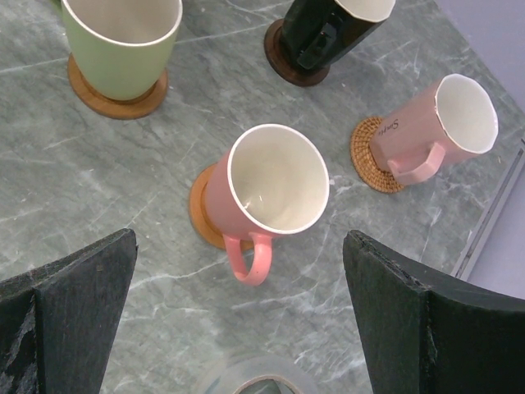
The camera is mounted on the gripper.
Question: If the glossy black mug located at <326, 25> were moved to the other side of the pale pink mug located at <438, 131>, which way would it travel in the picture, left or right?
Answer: right

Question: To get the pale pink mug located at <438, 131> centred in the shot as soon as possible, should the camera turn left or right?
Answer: right

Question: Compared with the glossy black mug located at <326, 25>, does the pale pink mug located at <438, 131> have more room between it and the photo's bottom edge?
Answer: no

